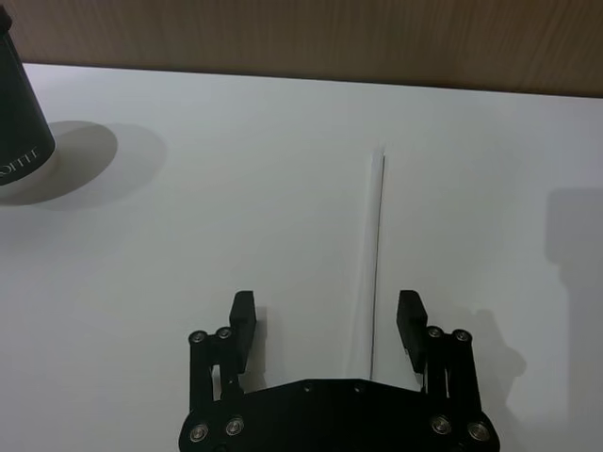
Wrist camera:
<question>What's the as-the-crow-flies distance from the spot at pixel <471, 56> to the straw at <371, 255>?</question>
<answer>221 mm</answer>
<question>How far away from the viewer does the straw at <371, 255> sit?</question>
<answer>210 mm</answer>
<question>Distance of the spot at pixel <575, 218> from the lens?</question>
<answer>232 mm</answer>
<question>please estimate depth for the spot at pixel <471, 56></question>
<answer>316 mm</answer>
